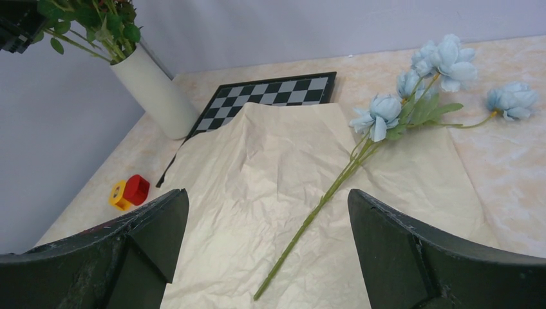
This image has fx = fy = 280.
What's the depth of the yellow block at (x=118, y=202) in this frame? Approximately 22.9 inches.
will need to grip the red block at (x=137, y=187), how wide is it Approximately 2.0 inches.
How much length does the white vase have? Approximately 7.9 inches.
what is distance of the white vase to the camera Approximately 23.5 inches.
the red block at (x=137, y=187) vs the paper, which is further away The red block.
